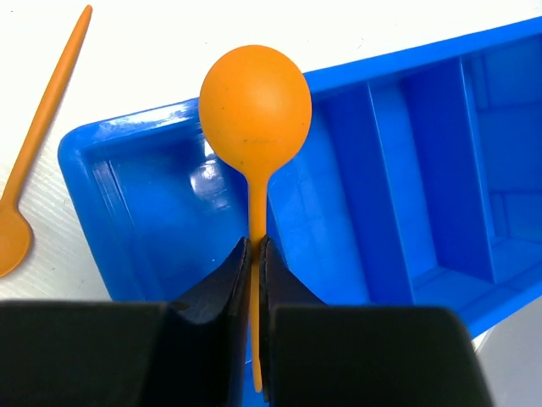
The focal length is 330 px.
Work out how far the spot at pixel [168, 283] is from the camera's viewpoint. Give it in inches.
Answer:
9.1 in
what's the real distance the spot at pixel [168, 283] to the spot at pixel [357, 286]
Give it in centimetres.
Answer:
15.8 cm
